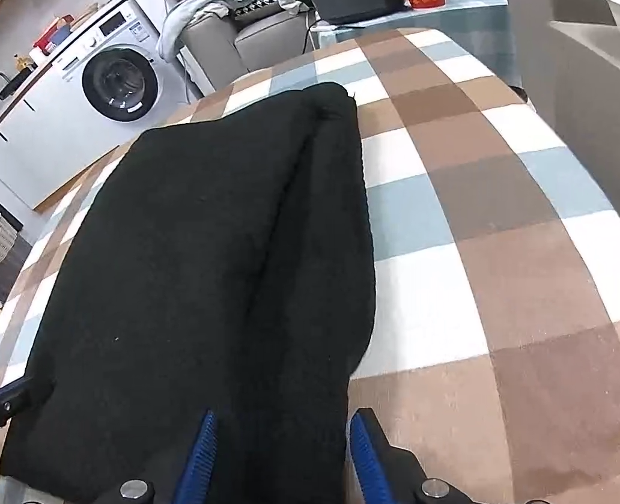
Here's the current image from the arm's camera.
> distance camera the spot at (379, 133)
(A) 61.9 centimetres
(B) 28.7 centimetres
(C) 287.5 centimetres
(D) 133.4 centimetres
B
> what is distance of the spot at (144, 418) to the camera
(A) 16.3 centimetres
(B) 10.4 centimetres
A
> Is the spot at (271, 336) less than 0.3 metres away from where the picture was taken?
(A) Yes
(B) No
A
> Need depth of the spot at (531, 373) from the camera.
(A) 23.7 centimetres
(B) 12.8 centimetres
B
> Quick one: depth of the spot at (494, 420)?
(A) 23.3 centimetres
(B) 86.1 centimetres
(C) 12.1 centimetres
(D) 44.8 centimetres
C
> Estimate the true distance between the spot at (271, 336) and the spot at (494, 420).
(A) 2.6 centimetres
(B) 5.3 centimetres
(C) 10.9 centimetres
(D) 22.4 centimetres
C
